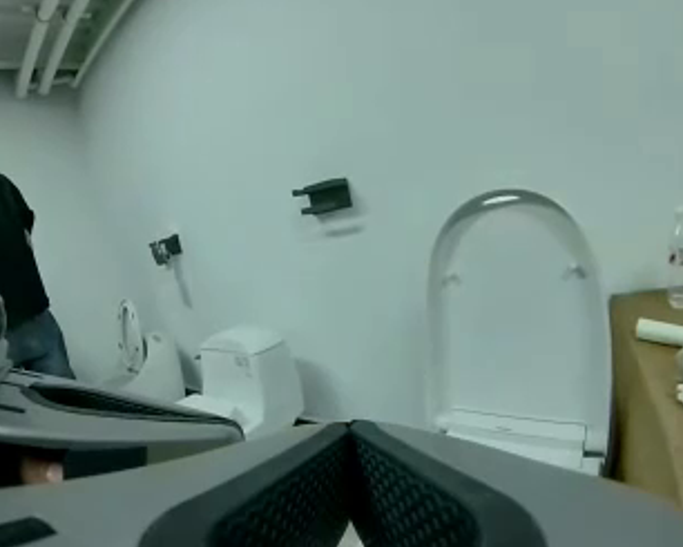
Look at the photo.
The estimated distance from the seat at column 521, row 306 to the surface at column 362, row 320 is 0.630 metres.
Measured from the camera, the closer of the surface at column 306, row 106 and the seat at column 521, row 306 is the seat at column 521, row 306.
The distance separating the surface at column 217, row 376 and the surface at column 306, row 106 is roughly 1.045 metres.
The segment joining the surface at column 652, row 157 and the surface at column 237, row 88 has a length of 1.384 metres.
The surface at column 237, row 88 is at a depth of 1.207 metres.
